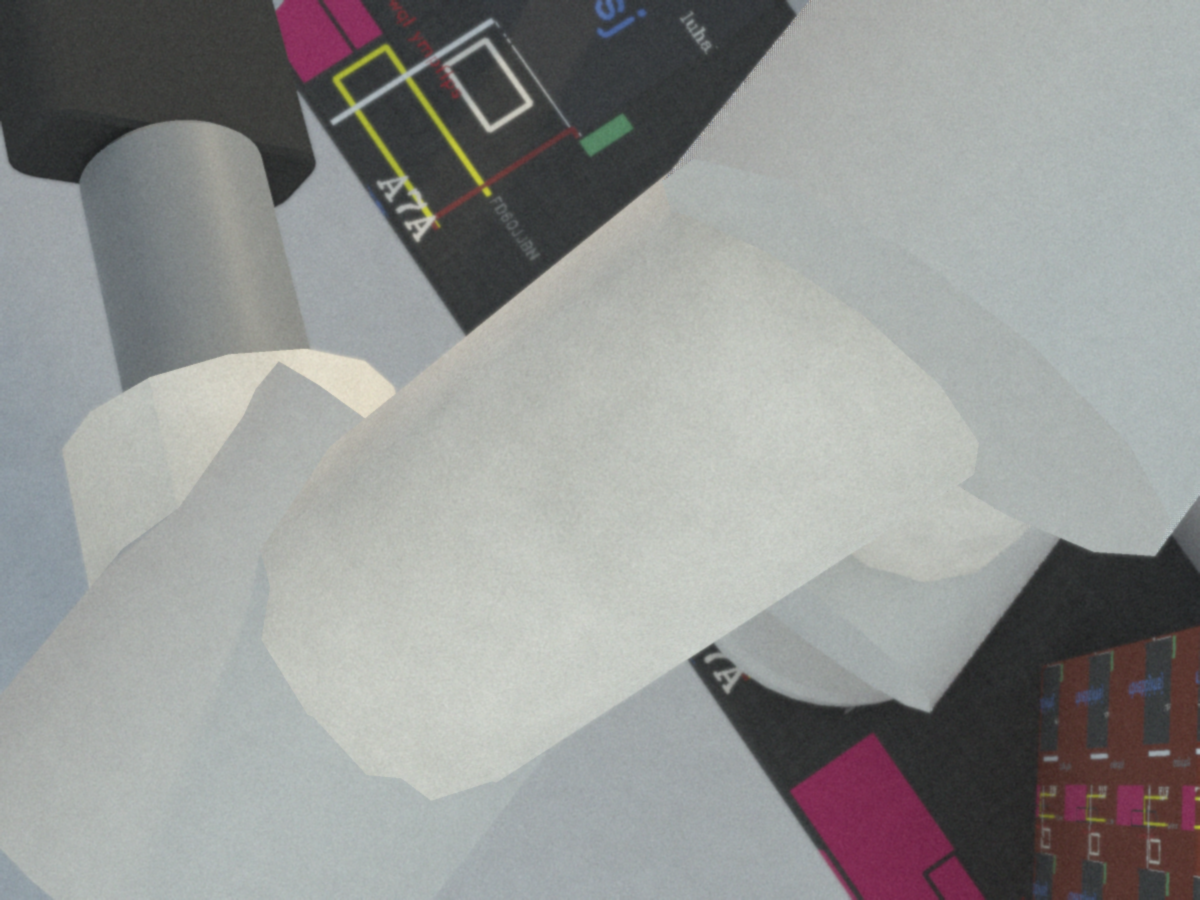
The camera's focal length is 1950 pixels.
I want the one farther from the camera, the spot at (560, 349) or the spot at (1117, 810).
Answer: the spot at (1117, 810)
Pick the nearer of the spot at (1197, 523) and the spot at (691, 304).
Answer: the spot at (691, 304)
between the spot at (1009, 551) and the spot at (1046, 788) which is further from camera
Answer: the spot at (1046, 788)
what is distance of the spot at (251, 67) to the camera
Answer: about 524mm
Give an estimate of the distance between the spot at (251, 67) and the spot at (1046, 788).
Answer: about 468mm
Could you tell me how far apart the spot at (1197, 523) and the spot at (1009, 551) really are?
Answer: about 212mm
